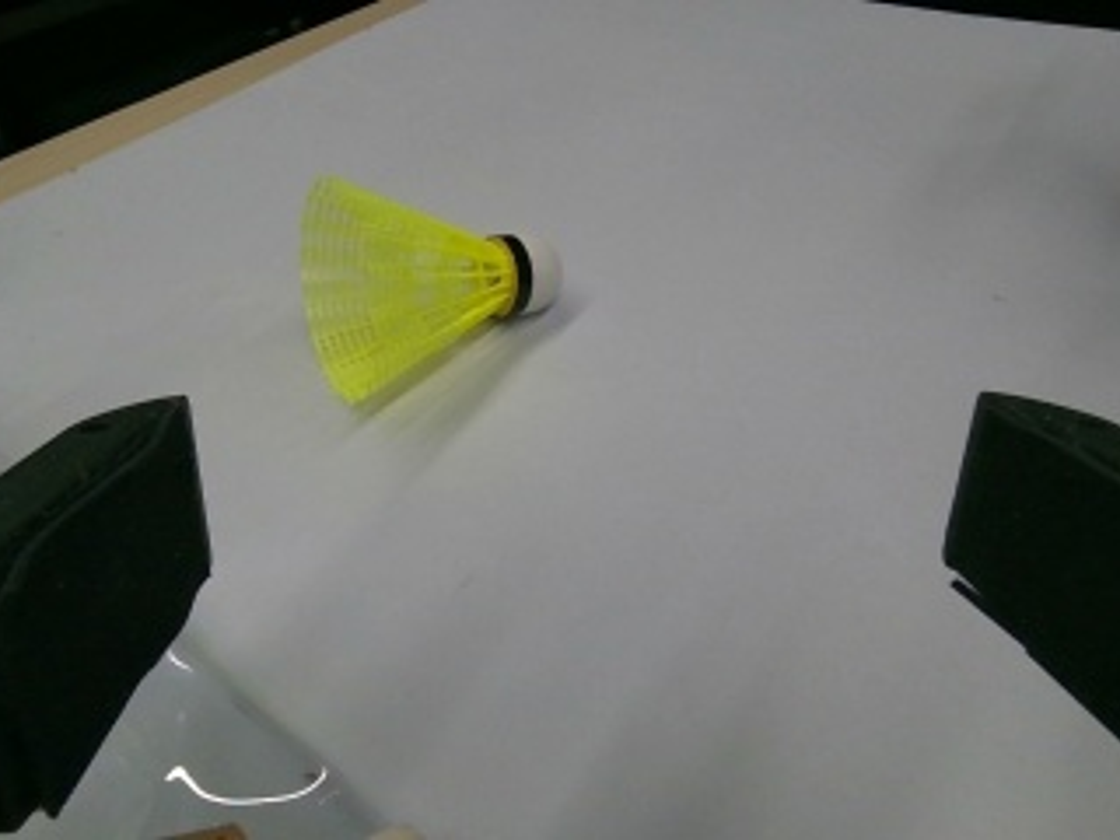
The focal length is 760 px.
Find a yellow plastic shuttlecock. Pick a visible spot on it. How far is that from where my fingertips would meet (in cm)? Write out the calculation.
Where the fingertips would meet: at (593, 433), depth ≈ 11.2 cm
Yellow plastic shuttlecock: at (407, 278), depth ≈ 22.2 cm
Forward = object depth − fingertip depth = 22.2 − 11.2 = 11.0 cm
Right of the fingertips ≈ -4.4 cm
Down from the fingertips ≈ -4.3 cm
Straight-line distance = √(forward² + right² + down²) = √(11.0² + (-4.4)² + (-4.3)²) = 12.6 cm
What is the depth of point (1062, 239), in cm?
27.9
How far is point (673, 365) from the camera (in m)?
0.238
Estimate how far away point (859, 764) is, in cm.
15.1
